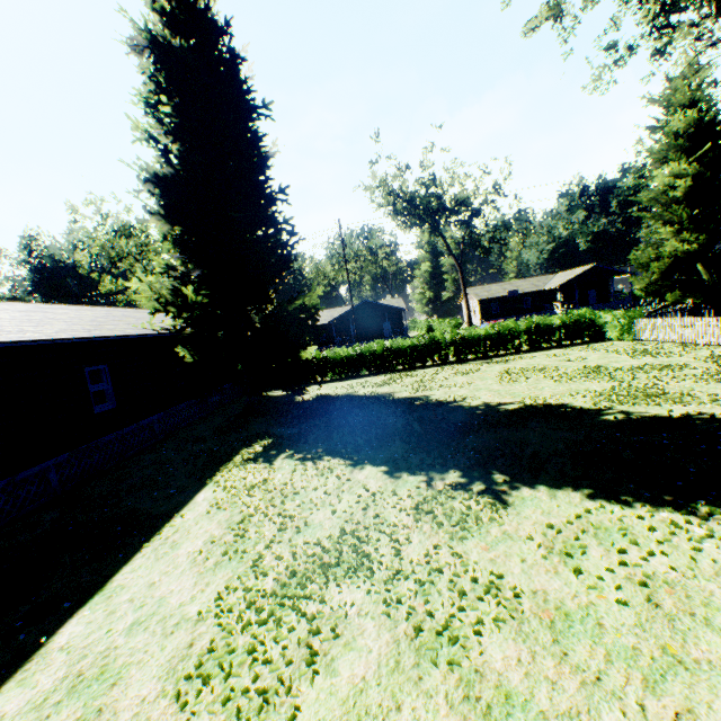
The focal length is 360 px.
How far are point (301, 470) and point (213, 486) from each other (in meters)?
2.32

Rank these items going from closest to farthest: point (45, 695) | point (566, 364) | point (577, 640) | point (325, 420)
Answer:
1. point (577, 640)
2. point (45, 695)
3. point (325, 420)
4. point (566, 364)

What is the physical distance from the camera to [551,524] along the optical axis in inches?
222

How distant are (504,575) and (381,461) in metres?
4.78

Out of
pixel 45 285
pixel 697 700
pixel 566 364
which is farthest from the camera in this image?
pixel 45 285

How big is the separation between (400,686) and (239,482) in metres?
6.89

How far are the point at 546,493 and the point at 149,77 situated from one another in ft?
65.9

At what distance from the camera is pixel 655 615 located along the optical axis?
393 cm

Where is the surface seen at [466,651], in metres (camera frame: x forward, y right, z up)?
(3.85, 1.14, -3.11)

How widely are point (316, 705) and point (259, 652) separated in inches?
39.1

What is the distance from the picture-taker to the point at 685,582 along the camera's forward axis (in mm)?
4277

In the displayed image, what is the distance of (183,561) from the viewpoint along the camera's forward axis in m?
6.32

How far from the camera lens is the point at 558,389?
13719 millimetres

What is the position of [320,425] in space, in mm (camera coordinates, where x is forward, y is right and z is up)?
(13727, -1523, -2466)

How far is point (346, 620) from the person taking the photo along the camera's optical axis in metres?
4.51

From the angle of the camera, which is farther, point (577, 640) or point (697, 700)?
point (577, 640)

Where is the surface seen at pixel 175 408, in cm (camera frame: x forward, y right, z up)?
(1689, -868, -224)

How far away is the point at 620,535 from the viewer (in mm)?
5250

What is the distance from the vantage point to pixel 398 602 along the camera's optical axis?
4641mm

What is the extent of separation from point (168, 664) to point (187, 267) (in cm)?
1690

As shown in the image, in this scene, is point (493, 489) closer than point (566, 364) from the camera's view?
Yes

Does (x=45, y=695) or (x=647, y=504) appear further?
(x=647, y=504)

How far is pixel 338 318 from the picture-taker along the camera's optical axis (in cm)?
4988
